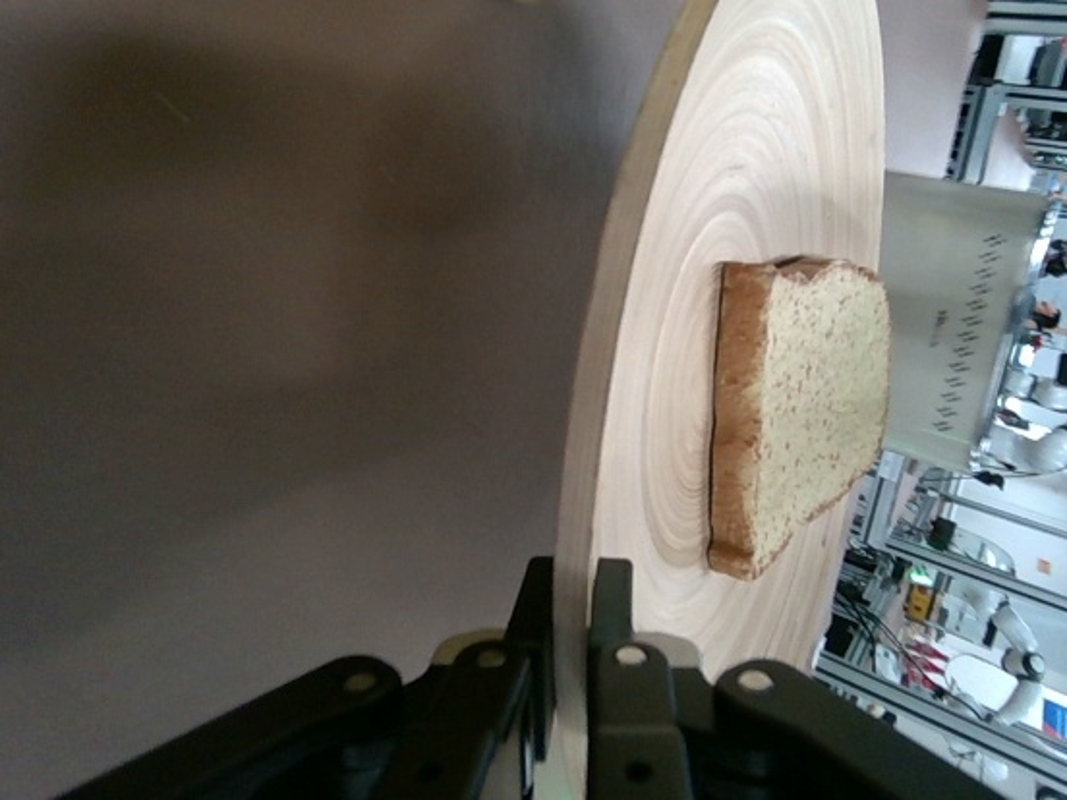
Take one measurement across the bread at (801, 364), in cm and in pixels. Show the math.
Actual size ≈ 9.9 cm
Opposite edges: (793, 534), (807, 257)
Apparent size = √((807 - 793)² + (534 - 257)²) = 277 px
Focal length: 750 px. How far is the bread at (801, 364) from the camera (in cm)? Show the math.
Depth = focal length × actual size / apparent size = 750 × 9.9 / 277 = 26.8 cm
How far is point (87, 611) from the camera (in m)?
0.180
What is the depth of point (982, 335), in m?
0.596
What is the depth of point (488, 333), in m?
0.289
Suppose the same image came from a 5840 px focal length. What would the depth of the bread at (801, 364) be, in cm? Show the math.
Depth = focal length × actual size / apparent size = 5840 × 9.9 / 277 = 208.7 cm
